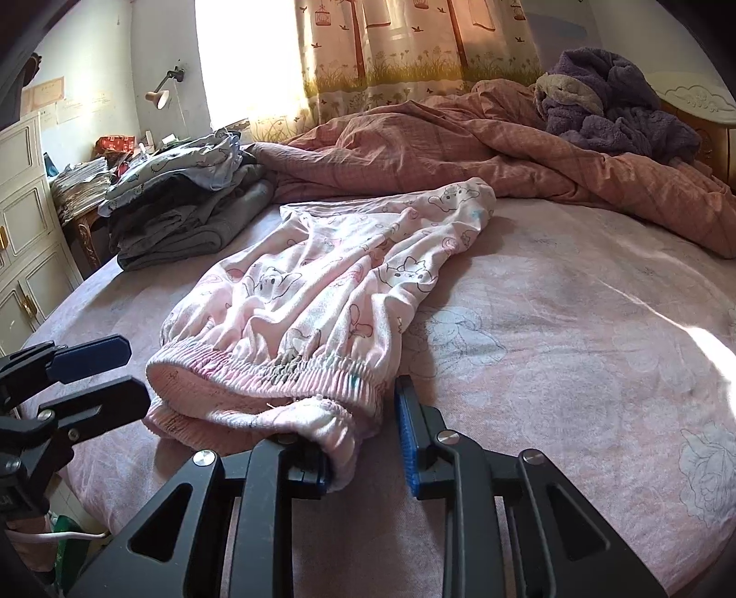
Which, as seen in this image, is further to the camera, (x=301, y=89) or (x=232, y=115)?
(x=232, y=115)

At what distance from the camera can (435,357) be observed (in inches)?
5.59

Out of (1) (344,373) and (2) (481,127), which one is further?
(2) (481,127)

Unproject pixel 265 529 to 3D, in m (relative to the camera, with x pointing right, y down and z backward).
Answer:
(-0.023, 0.049, -0.045)

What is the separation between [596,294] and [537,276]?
5.2 centimetres

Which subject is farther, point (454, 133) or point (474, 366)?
point (454, 133)

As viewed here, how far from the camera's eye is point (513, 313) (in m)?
0.16

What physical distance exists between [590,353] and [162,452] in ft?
0.81

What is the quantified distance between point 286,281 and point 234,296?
1.62 inches

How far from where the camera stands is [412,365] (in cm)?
14.0

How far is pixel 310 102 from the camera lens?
1.08 metres

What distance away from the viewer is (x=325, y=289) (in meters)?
0.17

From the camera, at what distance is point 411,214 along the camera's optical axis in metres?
0.29

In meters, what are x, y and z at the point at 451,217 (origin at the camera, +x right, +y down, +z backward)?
(0.087, -0.098, -0.279)

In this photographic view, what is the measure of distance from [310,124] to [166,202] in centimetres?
110.3

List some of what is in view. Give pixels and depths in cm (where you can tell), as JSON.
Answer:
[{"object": "white cabinet", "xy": [23, 230]}, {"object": "pants", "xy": [322, 285], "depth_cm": 18.0}]

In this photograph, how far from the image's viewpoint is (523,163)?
0.40 m

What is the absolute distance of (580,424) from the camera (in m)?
0.09
